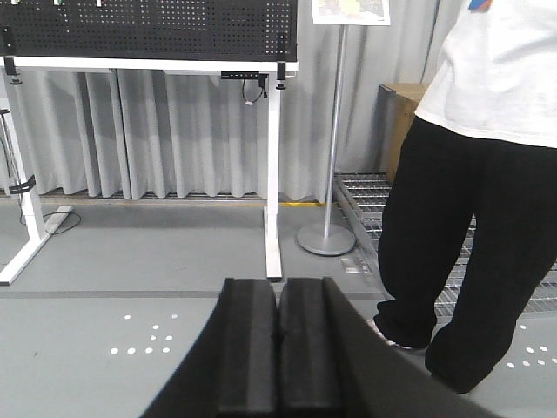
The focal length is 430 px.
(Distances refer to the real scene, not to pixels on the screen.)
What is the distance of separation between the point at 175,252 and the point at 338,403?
192.0cm

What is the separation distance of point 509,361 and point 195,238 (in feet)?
4.415

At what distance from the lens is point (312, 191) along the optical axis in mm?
2433

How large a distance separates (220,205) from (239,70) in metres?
1.074

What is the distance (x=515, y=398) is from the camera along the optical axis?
1227 millimetres

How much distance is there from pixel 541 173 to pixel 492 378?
0.736 meters

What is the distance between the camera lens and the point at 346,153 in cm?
250.5

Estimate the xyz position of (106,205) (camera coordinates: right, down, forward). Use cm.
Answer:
(-91.5, 5.4, 232.8)

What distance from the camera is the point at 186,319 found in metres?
1.515

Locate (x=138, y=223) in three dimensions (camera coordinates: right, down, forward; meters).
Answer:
(-0.692, 0.138, 2.164)

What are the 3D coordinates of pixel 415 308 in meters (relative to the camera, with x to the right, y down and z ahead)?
(0.406, 0.332, 1.278)

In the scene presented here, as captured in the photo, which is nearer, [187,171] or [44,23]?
[44,23]

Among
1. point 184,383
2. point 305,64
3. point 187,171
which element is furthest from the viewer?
point 187,171

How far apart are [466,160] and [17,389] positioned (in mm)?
1347

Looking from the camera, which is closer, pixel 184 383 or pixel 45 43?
pixel 184 383

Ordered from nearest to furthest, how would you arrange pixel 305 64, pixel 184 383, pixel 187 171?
1. pixel 184 383
2. pixel 305 64
3. pixel 187 171

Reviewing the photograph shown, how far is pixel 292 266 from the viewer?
6.039 feet

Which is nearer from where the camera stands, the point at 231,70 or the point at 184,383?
the point at 184,383

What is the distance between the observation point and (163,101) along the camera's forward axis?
219.1cm

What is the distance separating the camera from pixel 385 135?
2.472m

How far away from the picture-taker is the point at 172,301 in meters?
1.603

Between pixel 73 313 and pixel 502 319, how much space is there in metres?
1.352

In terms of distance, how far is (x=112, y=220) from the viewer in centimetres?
217.4
